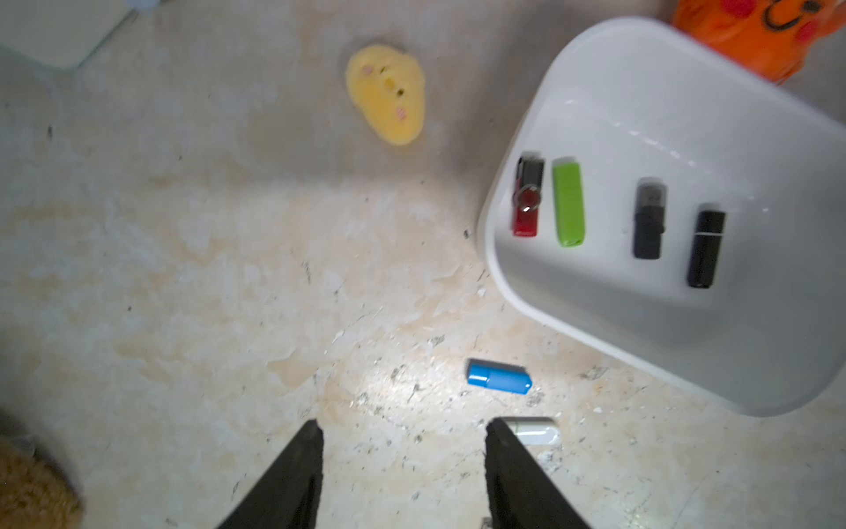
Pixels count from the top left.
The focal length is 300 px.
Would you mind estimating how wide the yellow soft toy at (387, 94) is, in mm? 50 millimetres
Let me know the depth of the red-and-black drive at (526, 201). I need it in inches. 8.8 inches
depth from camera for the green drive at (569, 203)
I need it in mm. 224 millimetres
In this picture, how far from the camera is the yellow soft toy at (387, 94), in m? 0.196 metres
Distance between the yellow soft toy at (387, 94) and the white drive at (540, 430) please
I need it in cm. 27.3 centimetres
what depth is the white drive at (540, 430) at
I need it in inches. 9.9 inches
